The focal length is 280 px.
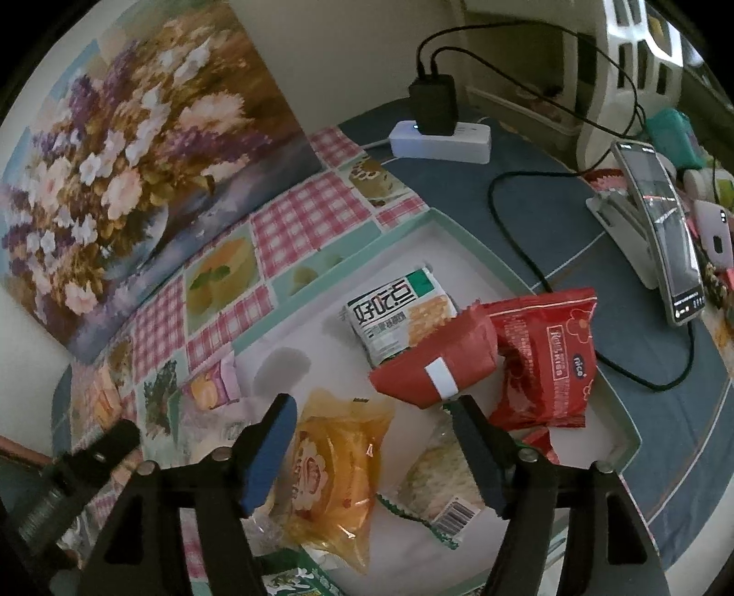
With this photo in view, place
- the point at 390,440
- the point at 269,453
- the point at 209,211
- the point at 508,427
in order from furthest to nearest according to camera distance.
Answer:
the point at 209,211, the point at 390,440, the point at 508,427, the point at 269,453

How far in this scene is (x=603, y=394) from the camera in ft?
0.425

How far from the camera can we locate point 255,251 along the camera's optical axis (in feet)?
0.962

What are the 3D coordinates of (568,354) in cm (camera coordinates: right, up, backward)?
(10.3, -1.7, -12.1)

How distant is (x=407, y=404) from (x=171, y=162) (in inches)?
14.78

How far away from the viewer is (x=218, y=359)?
19.9 centimetres

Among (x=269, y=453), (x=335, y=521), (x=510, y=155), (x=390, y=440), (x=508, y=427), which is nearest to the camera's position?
(x=269, y=453)

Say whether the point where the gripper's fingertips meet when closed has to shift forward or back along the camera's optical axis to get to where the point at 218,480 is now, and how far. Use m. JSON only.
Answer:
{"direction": "back", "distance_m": 0.070}

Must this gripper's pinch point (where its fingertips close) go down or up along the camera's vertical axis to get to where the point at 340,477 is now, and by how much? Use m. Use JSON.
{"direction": "down", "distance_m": 0.044}

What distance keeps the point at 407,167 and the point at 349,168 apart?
0.075m

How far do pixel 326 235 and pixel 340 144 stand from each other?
184 mm

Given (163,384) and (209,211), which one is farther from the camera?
(209,211)

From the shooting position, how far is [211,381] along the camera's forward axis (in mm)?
184

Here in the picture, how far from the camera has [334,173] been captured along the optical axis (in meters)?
0.315

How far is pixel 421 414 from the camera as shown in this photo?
176 millimetres

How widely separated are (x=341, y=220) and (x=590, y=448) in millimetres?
293

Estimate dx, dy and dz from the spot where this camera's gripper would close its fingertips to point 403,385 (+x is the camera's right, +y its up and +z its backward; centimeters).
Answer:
(1.2, 1.1, 1.6)

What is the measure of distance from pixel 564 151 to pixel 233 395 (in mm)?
480

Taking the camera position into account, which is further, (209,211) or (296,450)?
(209,211)

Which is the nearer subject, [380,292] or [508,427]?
[508,427]

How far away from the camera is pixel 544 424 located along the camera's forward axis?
0.145m

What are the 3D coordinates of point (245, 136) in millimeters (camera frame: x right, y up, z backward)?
(-153, 225, -262)

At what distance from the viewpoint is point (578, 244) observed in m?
0.194

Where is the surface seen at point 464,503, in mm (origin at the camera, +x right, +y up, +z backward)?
(52, -101, -128)

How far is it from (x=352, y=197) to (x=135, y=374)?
1.211ft

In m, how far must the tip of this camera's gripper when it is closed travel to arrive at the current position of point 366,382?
0.068

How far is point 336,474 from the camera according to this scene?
130 millimetres
